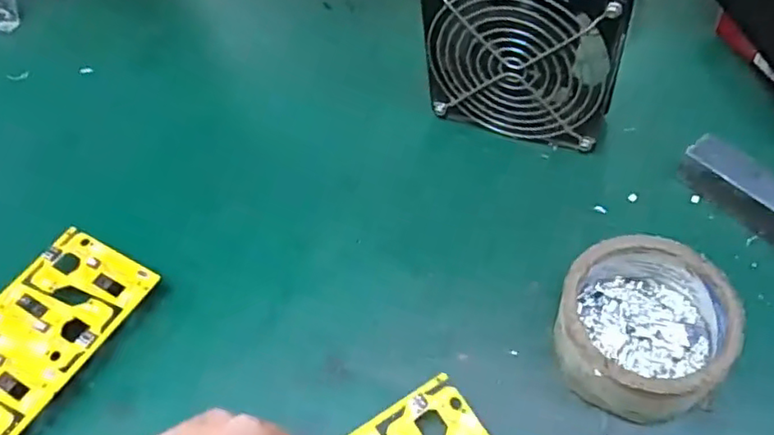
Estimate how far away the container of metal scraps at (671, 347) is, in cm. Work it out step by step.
Endpoints: (553, 328), (744, 328)
True size ≈ 10.0 cm
Size in the image = 744 − 553 = 191 px
Focal length ≈ 600 px
Distance = focal length × true size ÷ size in the image = 600 × 10.0 ÷ 191 = 31.4 cm
